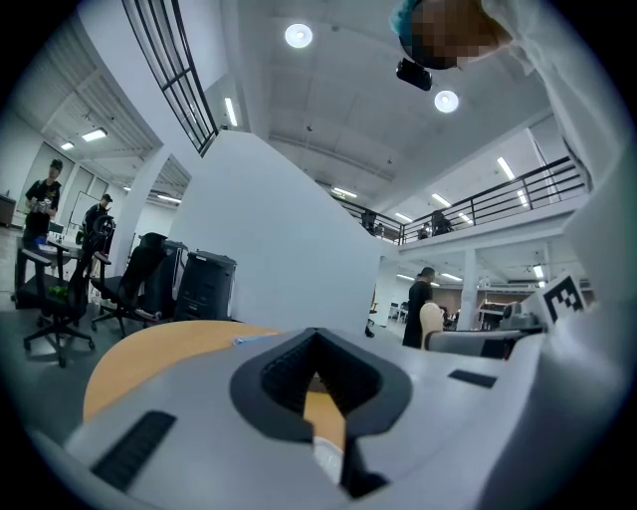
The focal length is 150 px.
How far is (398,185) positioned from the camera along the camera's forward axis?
176.22 inches

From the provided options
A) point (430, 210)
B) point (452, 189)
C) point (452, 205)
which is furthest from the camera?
point (430, 210)

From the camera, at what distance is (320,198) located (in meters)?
2.460

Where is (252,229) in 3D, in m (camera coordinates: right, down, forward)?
(-1.002, -0.382, 2.142)

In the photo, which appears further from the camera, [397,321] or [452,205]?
[397,321]

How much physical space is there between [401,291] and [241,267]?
598.7cm

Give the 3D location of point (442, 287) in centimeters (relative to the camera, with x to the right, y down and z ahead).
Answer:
(531.9, 140.3, 531.6)

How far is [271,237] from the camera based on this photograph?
2.196m

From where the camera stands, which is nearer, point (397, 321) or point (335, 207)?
point (335, 207)

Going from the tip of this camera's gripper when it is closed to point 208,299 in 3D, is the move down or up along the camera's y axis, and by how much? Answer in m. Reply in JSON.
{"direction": "down", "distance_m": 0.447}

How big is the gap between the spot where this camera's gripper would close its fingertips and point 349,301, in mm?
2447

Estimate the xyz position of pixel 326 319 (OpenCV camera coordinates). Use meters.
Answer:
(0.131, 1.024, 2.269)

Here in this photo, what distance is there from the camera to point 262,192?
7.304 feet

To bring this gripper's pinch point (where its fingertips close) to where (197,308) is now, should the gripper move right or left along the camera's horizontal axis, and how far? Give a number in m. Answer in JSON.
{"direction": "left", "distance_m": 1.381}

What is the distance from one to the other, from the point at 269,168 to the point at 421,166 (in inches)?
163.07

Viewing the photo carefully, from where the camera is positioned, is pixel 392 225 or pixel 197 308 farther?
pixel 392 225

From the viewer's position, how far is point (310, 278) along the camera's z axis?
2.272 metres

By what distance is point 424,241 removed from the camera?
10.950 ft

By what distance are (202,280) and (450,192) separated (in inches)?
266.78

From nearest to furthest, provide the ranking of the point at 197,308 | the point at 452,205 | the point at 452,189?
1. the point at 197,308
2. the point at 452,205
3. the point at 452,189

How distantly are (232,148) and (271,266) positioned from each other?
7.462ft

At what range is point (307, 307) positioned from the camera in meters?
2.218

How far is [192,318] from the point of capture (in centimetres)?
134.5

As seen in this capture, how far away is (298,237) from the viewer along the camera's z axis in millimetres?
2292

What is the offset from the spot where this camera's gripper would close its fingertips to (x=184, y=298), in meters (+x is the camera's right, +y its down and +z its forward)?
(-1.556, 0.450, 1.248)

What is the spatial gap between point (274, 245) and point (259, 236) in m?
0.265

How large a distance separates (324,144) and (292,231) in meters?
3.792
